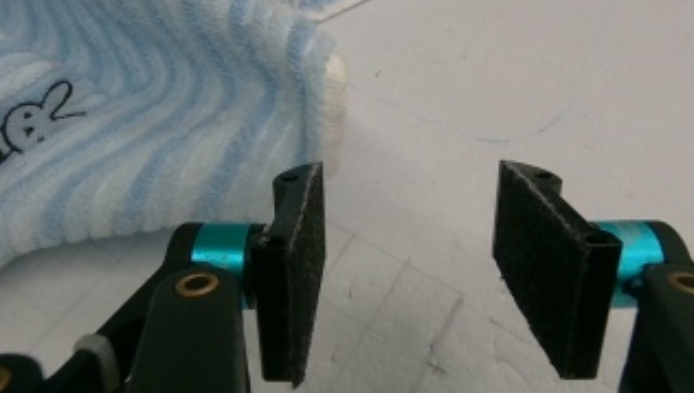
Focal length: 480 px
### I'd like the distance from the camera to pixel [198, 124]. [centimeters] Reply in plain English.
Depth: 16.4 cm.

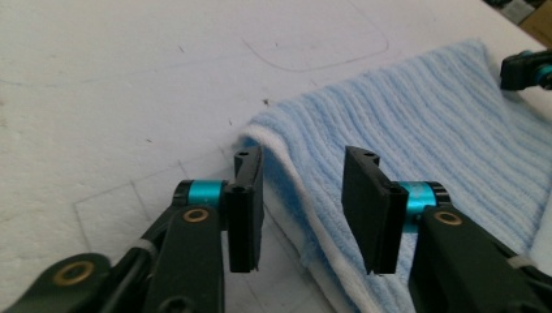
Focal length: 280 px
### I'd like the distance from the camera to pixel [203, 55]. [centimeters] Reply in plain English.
Depth: 16.3 cm.

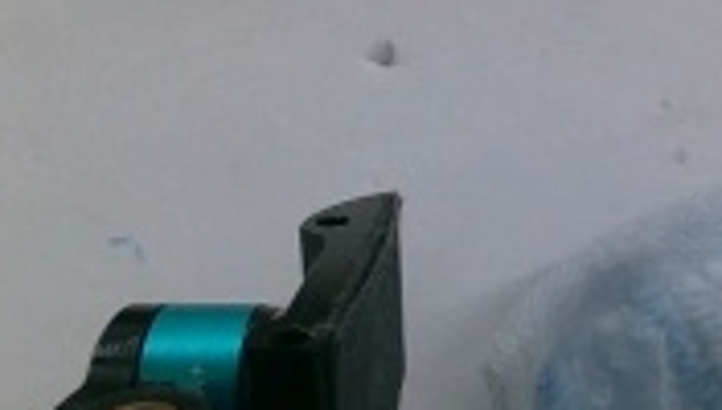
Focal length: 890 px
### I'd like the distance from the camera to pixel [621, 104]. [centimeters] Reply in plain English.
Depth: 16.5 cm.

